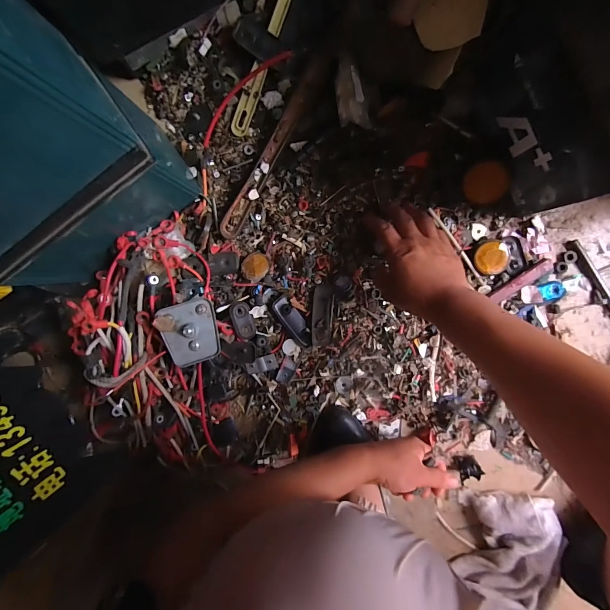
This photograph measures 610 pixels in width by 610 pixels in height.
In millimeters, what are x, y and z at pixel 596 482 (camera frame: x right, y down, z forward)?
(188, 115, 212)

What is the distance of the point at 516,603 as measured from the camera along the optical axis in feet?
1.530

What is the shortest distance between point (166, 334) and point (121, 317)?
5.7 centimetres

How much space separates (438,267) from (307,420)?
29.2 centimetres

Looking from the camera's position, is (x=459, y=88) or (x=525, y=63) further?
(x=459, y=88)

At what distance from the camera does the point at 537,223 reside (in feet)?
1.440

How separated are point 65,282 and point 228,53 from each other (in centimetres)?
38.2

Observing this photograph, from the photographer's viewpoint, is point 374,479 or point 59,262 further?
point 59,262

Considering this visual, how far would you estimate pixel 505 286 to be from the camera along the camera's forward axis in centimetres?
44.5

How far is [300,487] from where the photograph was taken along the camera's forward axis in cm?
33.5

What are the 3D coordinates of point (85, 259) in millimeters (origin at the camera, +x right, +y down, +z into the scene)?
(-312, -65, 467)

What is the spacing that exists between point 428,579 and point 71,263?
0.522 meters

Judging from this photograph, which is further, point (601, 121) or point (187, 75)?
point (187, 75)

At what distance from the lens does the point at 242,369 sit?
481 mm

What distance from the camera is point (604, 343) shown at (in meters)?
0.461

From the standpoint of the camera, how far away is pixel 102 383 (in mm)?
402

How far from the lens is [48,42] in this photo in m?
0.240

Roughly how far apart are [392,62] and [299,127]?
0.436 ft

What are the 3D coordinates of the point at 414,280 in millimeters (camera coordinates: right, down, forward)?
(117, -26, 350)

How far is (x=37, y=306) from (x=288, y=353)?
0.377m

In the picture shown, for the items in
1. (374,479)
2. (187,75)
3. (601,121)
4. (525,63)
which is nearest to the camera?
(601,121)

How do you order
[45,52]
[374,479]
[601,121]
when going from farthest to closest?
[374,479]
[601,121]
[45,52]

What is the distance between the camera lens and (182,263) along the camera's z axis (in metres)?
0.451
